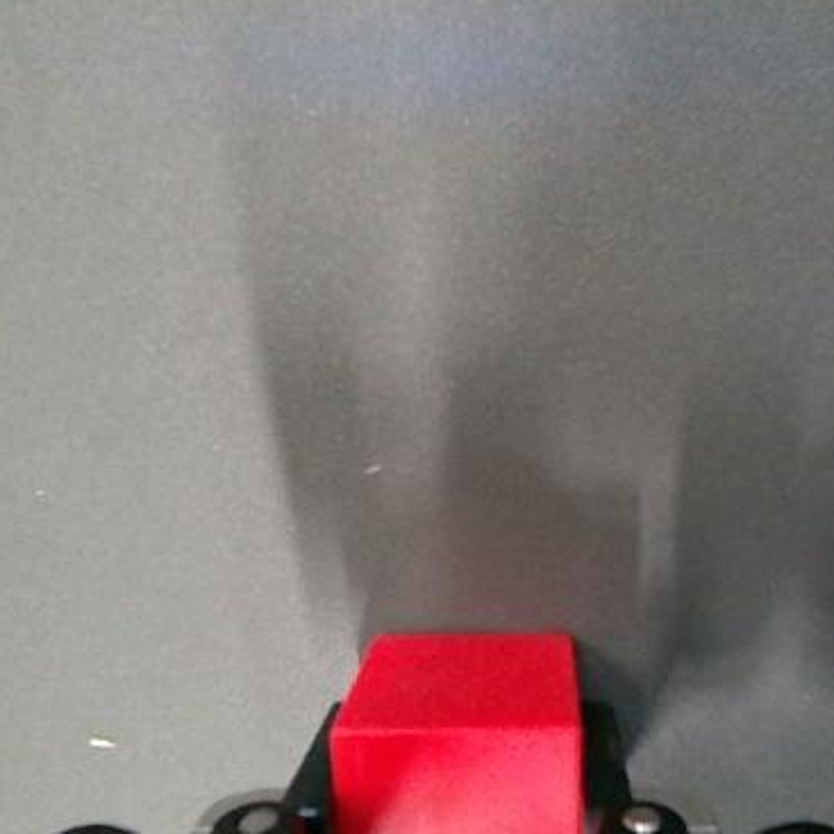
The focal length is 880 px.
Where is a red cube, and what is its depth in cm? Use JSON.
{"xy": [455, 746], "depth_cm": 12.6}
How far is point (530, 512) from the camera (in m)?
0.147
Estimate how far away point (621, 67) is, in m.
0.124
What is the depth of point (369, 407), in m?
0.145
